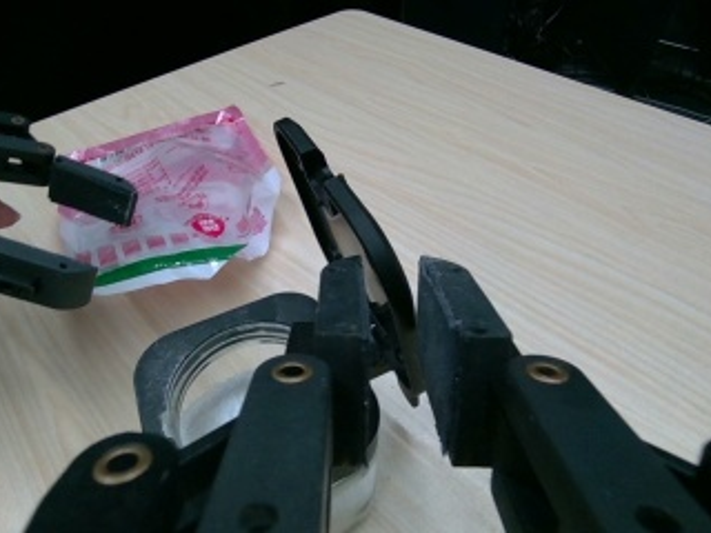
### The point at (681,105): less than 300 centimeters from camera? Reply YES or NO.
YES

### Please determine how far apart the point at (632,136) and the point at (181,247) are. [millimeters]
386 millimeters

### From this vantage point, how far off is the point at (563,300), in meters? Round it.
0.30 meters

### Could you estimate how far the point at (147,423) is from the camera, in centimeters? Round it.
16 centimeters

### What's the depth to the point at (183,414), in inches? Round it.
7 inches

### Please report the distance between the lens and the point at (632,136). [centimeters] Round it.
42 centimeters

